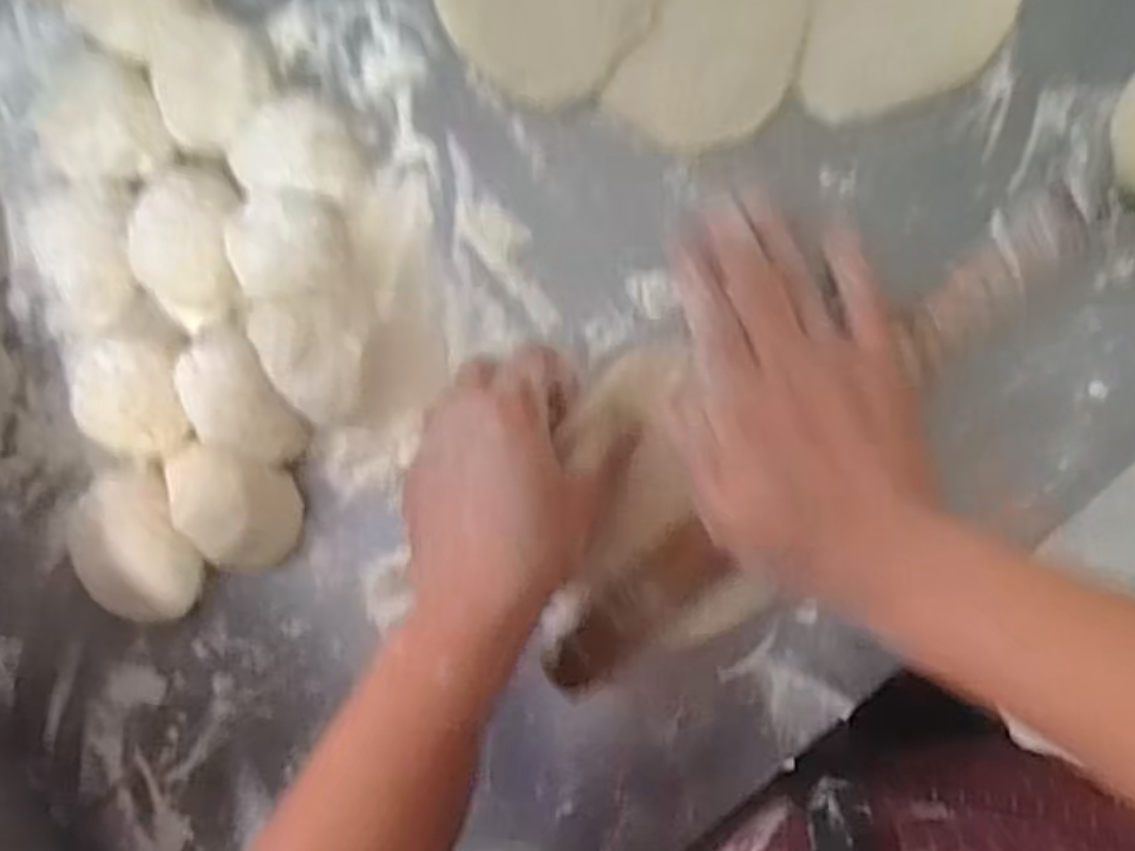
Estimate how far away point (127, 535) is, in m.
0.413
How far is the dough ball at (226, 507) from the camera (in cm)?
42.3
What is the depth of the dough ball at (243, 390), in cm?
42.0
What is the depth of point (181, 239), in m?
0.402
